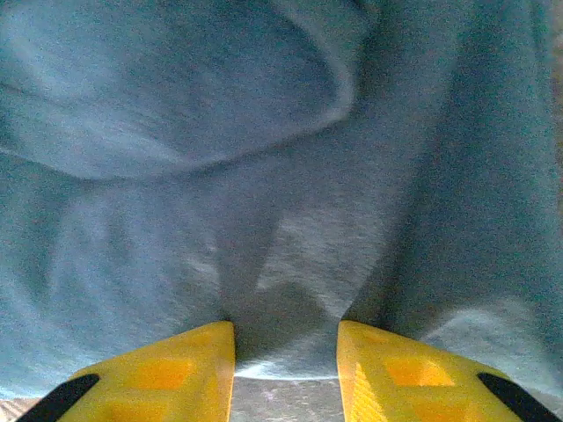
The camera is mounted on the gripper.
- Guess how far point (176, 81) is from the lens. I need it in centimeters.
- about 9.4 centimeters
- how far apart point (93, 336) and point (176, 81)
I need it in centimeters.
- about 9.2 centimeters
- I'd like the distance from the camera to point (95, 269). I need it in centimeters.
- about 11.9 centimeters
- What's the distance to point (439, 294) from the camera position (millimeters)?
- about 97 millimeters
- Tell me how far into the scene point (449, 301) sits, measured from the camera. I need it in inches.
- about 3.8 inches
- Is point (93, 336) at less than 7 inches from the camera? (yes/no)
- yes
